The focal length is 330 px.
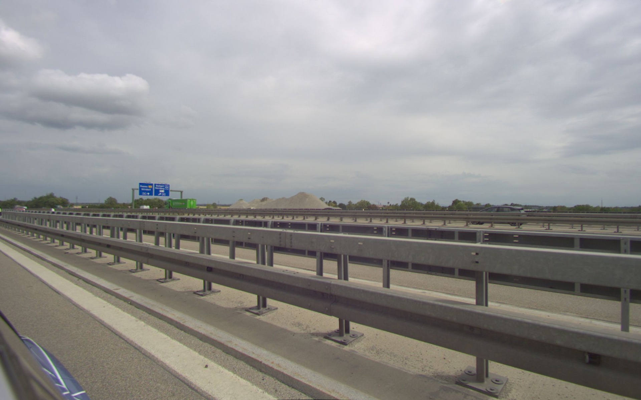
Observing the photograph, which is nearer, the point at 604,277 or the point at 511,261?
the point at 604,277

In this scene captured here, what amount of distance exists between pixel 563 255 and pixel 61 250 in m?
12.9

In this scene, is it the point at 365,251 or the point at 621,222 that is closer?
the point at 365,251

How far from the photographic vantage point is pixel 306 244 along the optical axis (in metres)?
12.6

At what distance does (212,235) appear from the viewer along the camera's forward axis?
1723 cm

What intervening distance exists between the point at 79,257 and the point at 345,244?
8398mm

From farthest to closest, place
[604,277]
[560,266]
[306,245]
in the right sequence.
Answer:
[306,245] → [560,266] → [604,277]

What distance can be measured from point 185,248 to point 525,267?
10668 millimetres

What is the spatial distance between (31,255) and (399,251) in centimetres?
1111

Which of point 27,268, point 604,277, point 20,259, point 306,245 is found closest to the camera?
point 604,277

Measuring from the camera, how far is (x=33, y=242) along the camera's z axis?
44.4 ft

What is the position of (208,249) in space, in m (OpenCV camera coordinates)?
(-3.78, 1.74, 11.75)

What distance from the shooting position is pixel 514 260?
342 inches

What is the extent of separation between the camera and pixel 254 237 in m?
16.1

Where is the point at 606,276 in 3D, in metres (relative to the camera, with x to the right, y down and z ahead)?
(5.92, 1.54, 6.78)

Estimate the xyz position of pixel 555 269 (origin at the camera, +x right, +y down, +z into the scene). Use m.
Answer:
(5.42, 1.55, 7.53)

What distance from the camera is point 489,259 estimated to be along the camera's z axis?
8.86 meters

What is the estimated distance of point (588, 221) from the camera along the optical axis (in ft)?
51.9

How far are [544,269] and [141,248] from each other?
11501 mm

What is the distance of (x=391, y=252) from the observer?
10458 millimetres

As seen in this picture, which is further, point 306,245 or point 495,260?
point 306,245

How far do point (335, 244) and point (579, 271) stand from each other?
288 inches

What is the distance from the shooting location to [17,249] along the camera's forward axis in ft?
38.4
